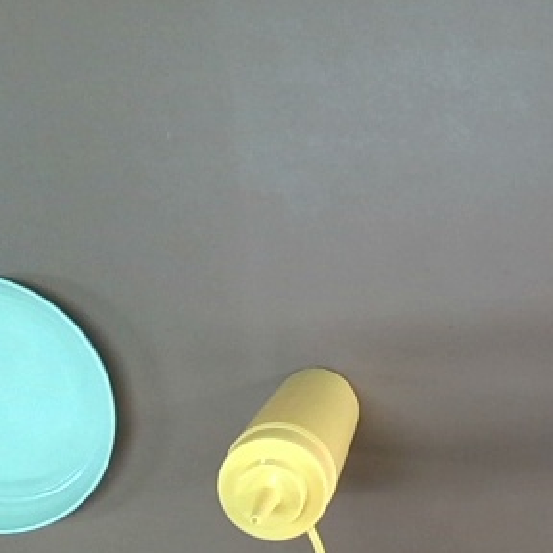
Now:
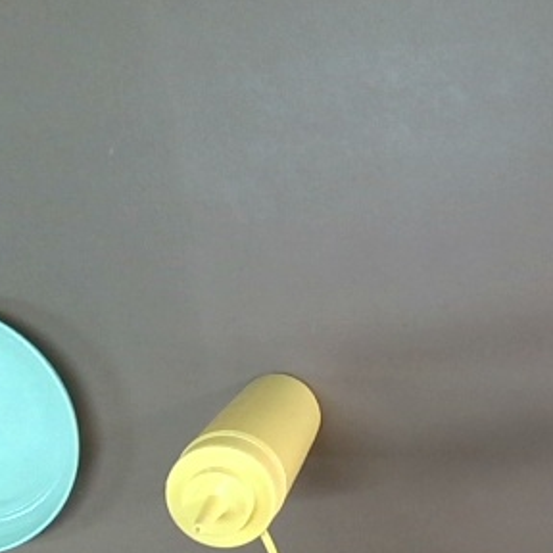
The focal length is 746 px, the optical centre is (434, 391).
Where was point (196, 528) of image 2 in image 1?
[253, 520]
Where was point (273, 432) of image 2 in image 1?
[322, 427]
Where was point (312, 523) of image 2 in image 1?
[346, 519]
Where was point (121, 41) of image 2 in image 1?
[187, 26]
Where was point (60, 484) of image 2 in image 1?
[93, 466]
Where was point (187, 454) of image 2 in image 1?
[241, 444]
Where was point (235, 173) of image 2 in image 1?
[291, 165]
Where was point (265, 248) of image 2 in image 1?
[316, 242]
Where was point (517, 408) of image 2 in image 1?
out of view
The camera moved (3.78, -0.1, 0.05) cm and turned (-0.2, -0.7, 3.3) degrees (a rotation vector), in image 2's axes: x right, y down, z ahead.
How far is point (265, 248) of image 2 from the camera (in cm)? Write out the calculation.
Same point in image 1: (316, 242)
Lens distortion: small
With the camera's turn undone = (316, 242) rotated by (0.2, 0.7, -3.3) degrees = (317, 246)
Parallax in x = 317 - 265 = 52 px
Pixels from centre = 317 - 434 = -117 px
Depth = (focal length * move right - pixels from centre * move ahead) / parallax = (746 * 3.78 - (-117) * 0.05) / 52 = (2819.88 - (-5.85)) / 52 = 2825.73 / 52 = 54.3 cm
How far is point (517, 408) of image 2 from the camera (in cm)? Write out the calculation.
Same point in image 1: out of view, so can't triangulate
Estimated depth: about 56.7 cm
